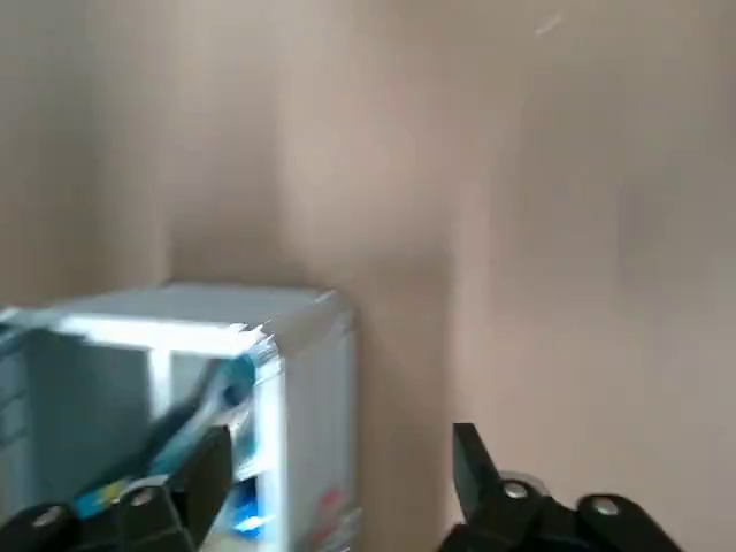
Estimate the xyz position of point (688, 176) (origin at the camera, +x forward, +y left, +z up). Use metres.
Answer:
(0.246, -0.178, 0.057)

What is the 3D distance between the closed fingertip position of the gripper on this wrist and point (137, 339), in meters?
0.126

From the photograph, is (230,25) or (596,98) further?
(230,25)

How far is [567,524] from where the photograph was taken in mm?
96

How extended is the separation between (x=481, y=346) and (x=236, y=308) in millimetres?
151

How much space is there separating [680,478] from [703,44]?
24.8 cm

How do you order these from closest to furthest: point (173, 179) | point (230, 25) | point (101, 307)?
1. point (101, 307)
2. point (230, 25)
3. point (173, 179)

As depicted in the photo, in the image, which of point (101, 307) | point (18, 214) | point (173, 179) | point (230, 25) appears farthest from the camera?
point (18, 214)

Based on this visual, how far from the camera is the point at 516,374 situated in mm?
279

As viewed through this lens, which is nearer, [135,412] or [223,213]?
[223,213]

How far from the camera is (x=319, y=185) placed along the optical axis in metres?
0.294

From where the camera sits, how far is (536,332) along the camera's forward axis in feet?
0.897

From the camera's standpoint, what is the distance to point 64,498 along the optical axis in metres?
0.283

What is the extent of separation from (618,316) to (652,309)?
19 millimetres

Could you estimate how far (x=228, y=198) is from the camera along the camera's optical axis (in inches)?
12.16

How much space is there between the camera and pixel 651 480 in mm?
268

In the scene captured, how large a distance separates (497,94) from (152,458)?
1.114 feet

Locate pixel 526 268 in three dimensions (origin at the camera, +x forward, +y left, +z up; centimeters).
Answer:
(27.1, -9.5, 0.6)

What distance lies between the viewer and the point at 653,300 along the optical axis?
0.257 meters

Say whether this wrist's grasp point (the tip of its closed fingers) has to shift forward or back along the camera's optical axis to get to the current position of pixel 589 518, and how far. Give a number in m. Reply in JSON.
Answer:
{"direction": "back", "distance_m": 0.063}

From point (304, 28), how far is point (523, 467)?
0.316 meters

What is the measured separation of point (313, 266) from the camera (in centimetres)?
30.1

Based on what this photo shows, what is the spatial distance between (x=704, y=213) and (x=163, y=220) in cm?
34.5

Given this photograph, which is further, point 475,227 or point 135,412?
point 135,412

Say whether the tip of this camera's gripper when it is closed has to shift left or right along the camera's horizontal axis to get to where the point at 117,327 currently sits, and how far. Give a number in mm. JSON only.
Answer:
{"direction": "left", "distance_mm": 117}

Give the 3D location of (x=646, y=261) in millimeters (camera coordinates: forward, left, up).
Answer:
(255, -160, 9)

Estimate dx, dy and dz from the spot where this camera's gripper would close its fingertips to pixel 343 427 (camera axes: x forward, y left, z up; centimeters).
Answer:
(13.8, 0.9, -4.4)
